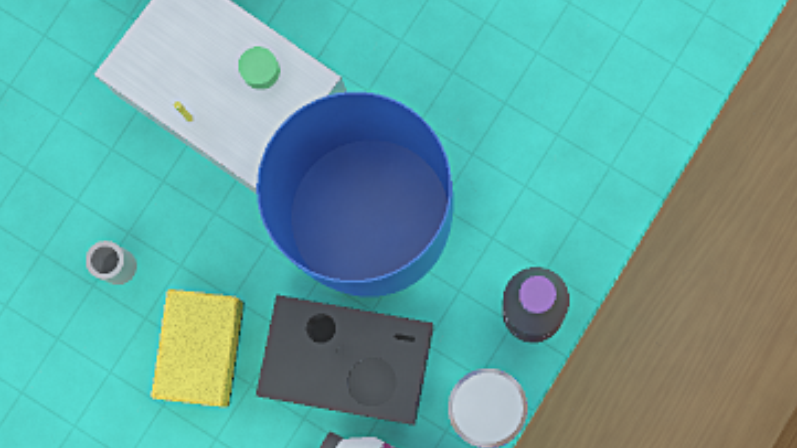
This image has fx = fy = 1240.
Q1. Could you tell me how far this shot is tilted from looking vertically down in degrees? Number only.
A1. 12

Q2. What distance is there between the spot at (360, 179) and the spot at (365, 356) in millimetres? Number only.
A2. 173

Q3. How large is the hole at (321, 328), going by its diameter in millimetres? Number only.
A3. 27

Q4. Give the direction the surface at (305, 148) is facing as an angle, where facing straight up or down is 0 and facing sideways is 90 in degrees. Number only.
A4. 87

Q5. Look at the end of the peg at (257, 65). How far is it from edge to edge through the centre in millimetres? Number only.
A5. 35

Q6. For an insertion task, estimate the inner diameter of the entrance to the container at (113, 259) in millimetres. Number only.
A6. 26

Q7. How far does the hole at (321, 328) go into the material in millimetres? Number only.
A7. 32

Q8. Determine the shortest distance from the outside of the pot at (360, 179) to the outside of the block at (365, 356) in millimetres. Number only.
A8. 12

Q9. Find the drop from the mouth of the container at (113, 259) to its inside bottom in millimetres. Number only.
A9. 35

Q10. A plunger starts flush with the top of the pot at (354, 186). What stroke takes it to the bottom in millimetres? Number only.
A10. 133

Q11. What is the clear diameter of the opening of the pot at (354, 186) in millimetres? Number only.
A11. 159

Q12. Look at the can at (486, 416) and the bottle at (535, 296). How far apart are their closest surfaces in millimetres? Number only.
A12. 40

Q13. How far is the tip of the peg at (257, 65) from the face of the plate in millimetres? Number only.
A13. 16

